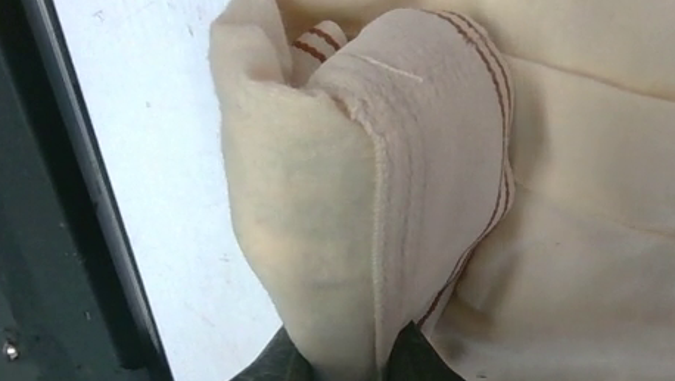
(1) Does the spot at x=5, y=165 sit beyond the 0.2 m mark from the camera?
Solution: Yes.
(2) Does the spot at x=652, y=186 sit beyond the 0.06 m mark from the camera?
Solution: Yes.
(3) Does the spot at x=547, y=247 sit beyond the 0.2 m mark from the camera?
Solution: No.
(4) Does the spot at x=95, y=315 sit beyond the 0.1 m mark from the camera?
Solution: Yes.
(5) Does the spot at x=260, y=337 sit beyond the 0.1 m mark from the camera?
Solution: Yes.
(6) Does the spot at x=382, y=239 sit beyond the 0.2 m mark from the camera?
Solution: No.
